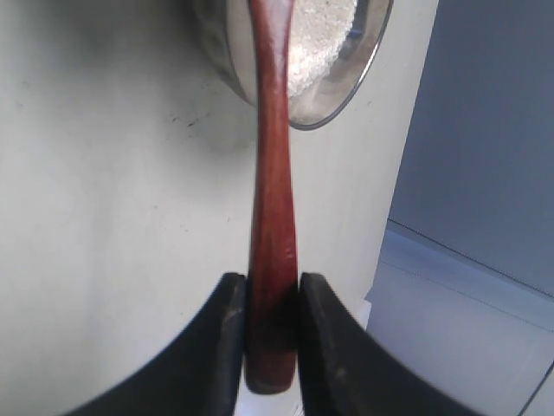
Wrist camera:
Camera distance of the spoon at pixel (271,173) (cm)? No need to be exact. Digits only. 11
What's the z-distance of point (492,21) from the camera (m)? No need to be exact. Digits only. 0.76
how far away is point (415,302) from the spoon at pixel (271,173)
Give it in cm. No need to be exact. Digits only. 113
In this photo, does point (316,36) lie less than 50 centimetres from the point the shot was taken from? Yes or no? Yes.
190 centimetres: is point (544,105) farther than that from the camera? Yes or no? No.
